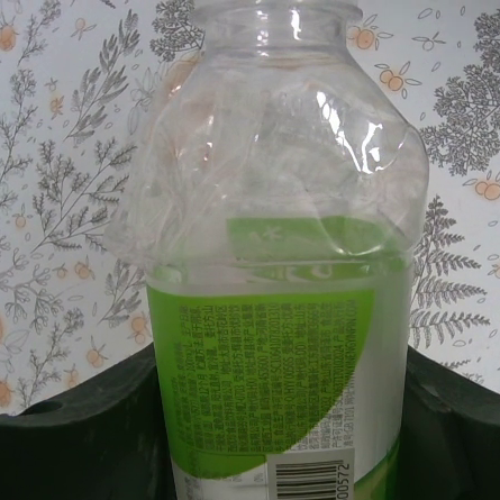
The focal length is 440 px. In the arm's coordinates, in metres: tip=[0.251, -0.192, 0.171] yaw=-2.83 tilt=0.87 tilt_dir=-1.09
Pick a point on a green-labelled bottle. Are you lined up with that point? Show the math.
Green-labelled bottle: pixel (264, 372)
Spot straight below the gripper: (284, 326)
Error right in the picture ≈ 0.010 m (as if seen from straight overhead; perspective puts the point's pixel left of the landing spot)
Error up in the picture ≈ 0.002 m
Picture right, in the arm's axes = (cos(yaw), sin(yaw)) = (cos(-2.83), sin(-2.83)) = (-0.952, -0.307)
Picture up, in the arm's axes = (-sin(yaw), cos(yaw)) = (0.307, -0.952)
Move = error right · picture right + error up · picture up = 0.010 · (-0.952, -0.307) + 0.002 · (0.307, -0.952) = (-0.009, -0.005) m
Target = tip + move = (0.251, -0.192) + (-0.009, -0.005) = (0.242, -0.197) m
Distance to move = √((-0.009)² + (-0.005)²) = 0.010 m
Lined up (within 0.02 m)? 0.010 < 0.02, so yes
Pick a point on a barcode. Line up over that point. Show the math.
Barcode: pixel (307, 494)
Spot straight below the gripper: (284, 326)
Error right in the picture ≈ 0.017 m
Error up in the picture ≈ -0.023 m
Picture right, in the arm's axes = (cos(yaw), sin(yaw)) = (cos(-2.83), sin(-2.83)) = (-0.952, -0.307)
Picture up, in the arm's axes = (-sin(yaw), cos(yaw)) = (0.307, -0.952)
Move = error right · picture right + error up · picture up = 0.017 · (-0.952, -0.307) + (-0.023) · (0.307, -0.952) = (-0.023, 0.017) m
Target = tip + move = (0.251, -0.192) + (-0.023, 0.017) = (0.228, -0.175) m
Distance to move = √((-0.023)² + 0.017²) = 0.029 m
Lined up before moving (within 0.02 m)? 0.029 ≥ 0.02, so no
